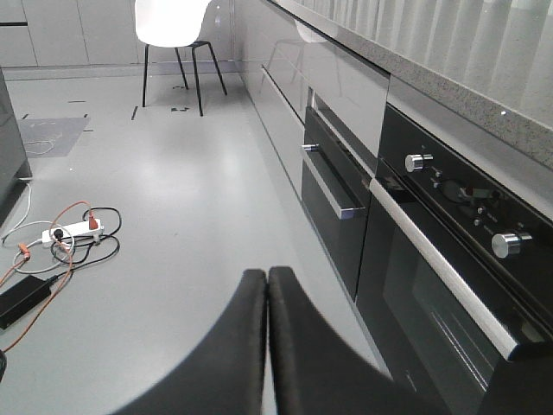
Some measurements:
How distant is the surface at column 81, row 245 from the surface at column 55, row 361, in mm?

531 millimetres

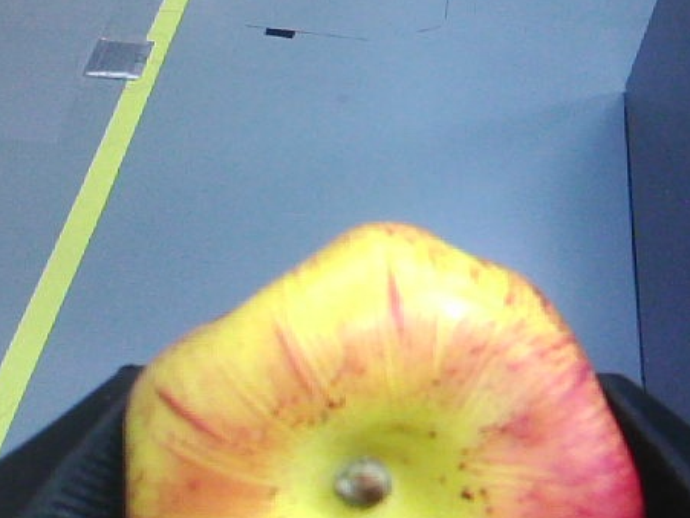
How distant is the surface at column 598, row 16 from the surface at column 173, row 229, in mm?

1008 millimetres

